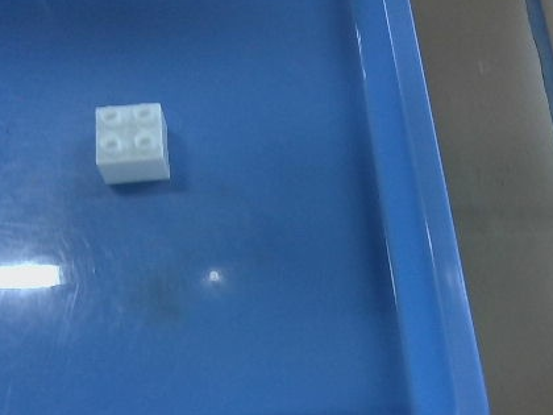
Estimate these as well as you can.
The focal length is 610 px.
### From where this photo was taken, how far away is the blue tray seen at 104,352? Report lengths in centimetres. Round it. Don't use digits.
twenty-seven centimetres

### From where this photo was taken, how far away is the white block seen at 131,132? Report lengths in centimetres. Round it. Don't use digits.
thirty centimetres

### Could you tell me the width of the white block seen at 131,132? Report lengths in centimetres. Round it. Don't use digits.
three centimetres

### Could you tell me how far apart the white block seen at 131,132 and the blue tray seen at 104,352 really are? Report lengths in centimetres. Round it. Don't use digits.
eleven centimetres

